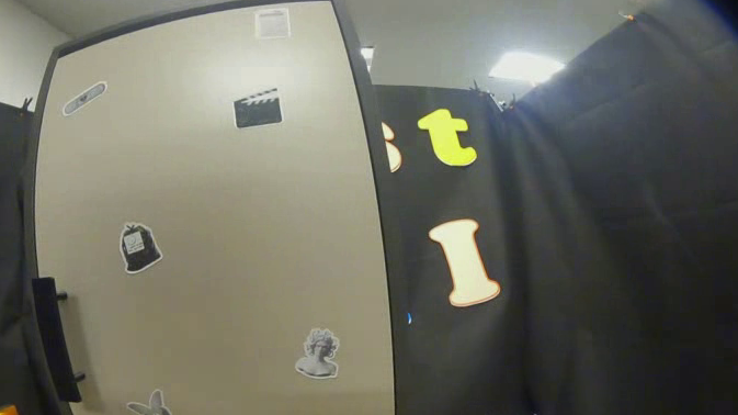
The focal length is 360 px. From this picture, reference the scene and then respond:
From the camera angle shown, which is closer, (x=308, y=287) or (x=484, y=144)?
(x=308, y=287)

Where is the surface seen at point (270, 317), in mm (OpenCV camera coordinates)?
(-83, 105, 275)

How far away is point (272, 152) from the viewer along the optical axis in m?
0.304

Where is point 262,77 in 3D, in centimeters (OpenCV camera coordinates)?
(-9.6, -15.2, 31.8)

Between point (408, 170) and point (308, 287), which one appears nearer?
point (308, 287)

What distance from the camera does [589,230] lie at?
82.1 cm

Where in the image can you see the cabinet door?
(217,290)

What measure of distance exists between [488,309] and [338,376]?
0.726 m

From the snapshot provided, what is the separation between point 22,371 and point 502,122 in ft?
5.433

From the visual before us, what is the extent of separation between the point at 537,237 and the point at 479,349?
1.320 ft

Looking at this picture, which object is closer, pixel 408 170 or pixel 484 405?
pixel 484 405

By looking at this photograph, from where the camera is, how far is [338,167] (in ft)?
1.027

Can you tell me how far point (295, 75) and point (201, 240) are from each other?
0.671 ft

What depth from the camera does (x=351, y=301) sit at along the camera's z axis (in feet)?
0.957

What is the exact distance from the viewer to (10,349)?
38.7cm

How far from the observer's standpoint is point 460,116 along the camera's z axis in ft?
4.051

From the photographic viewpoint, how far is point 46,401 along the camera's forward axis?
41.7 cm

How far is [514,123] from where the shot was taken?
1142 mm
